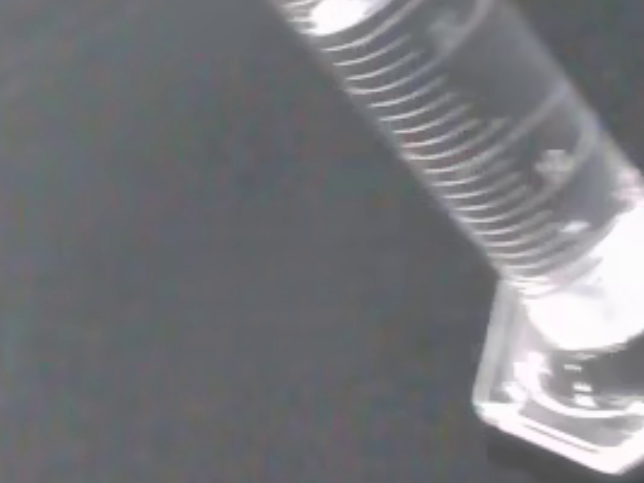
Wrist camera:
Relative to the camera, is the point at <162, 293> farther off than the point at <577, 245>? Yep.
How far from the camera would you say the point at <237, 25> is? (Unit: mm) Just the number. 440
Estimate how far from the lens the point at <242, 409> is. (Unit: mm) Just the number. 306
Quick one: the point at <575, 66> or the point at <478, 476>, which is farther out from the camera? point at <575, 66>
Give the depth of the point at <587, 281> relative to the camera. (Unit: mm) Just the number. 227
Please determine how far apart the point at <478, 476> and the point at <577, 245> are. (Unit: mm) Just the number. 49
Work out how far the point at <587, 281> is from the point at <242, 409>. (Unit: mm) Just the number. 102
